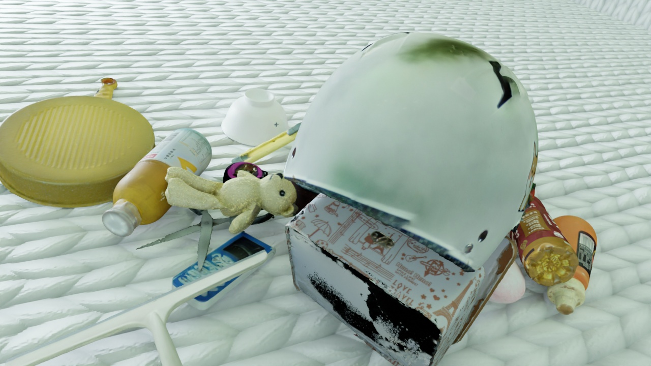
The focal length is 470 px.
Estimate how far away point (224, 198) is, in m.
0.520
